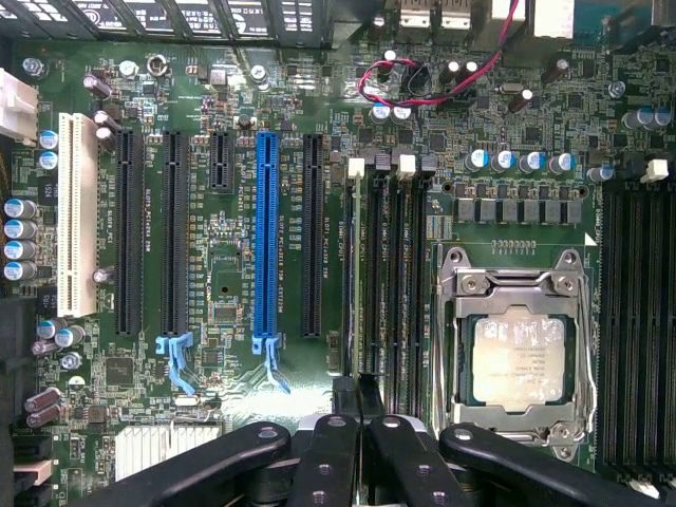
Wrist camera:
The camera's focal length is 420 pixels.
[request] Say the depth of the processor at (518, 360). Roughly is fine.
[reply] 19 centimetres.
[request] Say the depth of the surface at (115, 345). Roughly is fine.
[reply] 19 centimetres.
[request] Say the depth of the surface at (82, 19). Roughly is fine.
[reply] 17 centimetres.
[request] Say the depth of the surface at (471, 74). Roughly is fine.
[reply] 18 centimetres.
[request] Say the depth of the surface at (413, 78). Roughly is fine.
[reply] 18 centimetres.
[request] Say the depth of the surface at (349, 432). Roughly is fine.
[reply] 10 centimetres.
